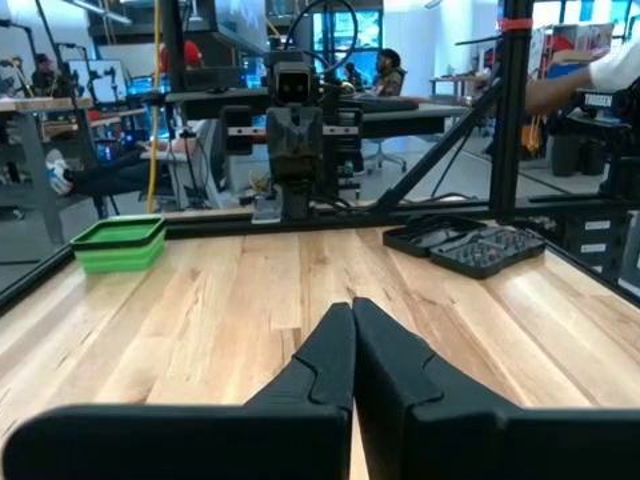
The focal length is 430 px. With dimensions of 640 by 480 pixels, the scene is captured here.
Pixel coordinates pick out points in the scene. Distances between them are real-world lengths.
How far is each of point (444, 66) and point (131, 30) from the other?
11.088 ft

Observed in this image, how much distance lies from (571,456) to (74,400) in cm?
43.9

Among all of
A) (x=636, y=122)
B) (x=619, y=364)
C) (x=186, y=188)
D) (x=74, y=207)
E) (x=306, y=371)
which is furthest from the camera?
(x=74, y=207)

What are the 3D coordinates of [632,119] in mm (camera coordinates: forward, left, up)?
(751, -543, 210)

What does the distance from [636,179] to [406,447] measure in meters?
0.93

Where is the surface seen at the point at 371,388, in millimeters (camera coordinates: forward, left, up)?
(80, -10, -28)

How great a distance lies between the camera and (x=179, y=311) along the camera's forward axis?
0.52 metres

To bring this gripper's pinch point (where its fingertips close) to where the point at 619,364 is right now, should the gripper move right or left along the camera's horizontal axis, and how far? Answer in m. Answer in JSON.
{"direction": "right", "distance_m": 0.262}

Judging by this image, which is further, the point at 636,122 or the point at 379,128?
the point at 379,128

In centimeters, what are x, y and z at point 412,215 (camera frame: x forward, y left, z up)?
(77.2, -16.4, 4.4)

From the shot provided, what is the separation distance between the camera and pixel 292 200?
29.96 inches

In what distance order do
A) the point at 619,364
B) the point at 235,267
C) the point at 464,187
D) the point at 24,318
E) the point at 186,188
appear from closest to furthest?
the point at 619,364 < the point at 24,318 < the point at 235,267 < the point at 464,187 < the point at 186,188

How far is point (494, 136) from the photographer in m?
0.76

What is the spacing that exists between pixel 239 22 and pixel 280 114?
687 mm

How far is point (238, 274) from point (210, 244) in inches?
5.55

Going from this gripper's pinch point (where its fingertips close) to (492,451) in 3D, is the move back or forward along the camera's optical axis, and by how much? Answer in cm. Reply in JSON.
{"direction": "back", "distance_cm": 7.0}

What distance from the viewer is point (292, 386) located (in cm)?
6.3

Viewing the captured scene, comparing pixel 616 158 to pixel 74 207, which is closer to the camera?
pixel 616 158

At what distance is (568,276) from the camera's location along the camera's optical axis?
54.9 cm

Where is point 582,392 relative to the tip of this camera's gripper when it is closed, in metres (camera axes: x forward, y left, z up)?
(0.250, -0.210, -0.108)

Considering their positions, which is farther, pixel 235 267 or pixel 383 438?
pixel 235 267

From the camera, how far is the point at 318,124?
0.57m

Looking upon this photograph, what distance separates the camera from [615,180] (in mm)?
806

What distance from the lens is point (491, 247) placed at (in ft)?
1.98

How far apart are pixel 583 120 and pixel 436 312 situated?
23.35 inches

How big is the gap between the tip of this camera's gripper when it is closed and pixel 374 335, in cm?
2.6

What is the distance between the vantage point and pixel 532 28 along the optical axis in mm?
686
